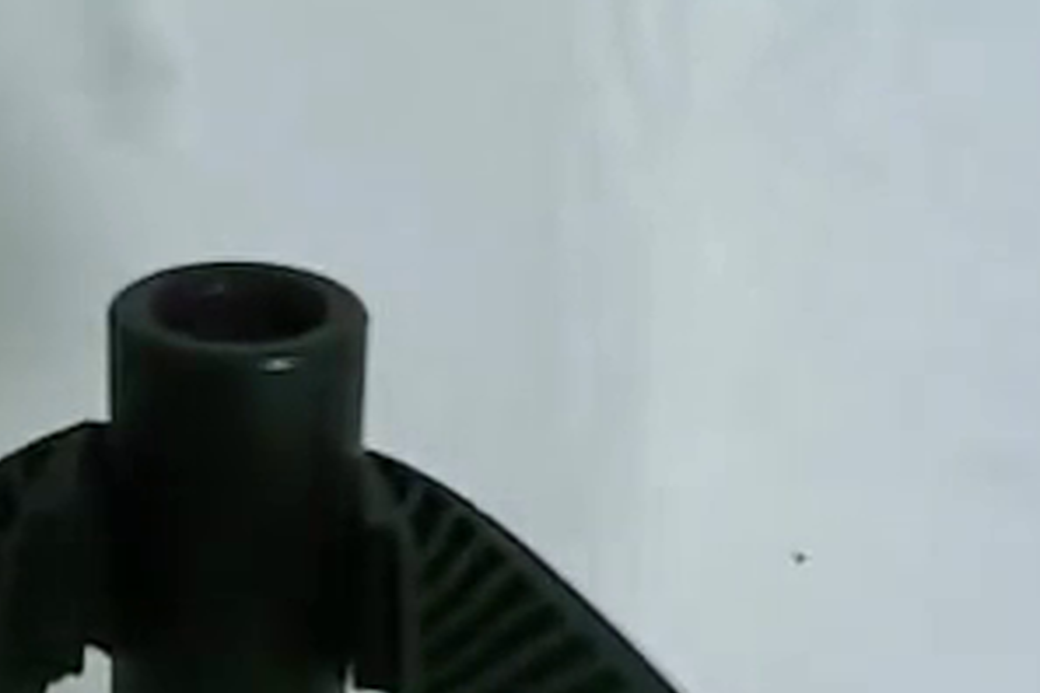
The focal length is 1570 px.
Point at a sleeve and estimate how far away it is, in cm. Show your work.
Location: (236, 421)
Edges: (110, 526), (369, 526)
Apparent span = 369 − 110 = 259 px
Real span ≈ 2.0 cm
Distance = focal length × real span ÷ apparent span = 1570 × 2.0 ÷ 259 = 12.1 cm
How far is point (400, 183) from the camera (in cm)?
17.0
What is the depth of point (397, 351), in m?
0.171
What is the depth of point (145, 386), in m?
0.117
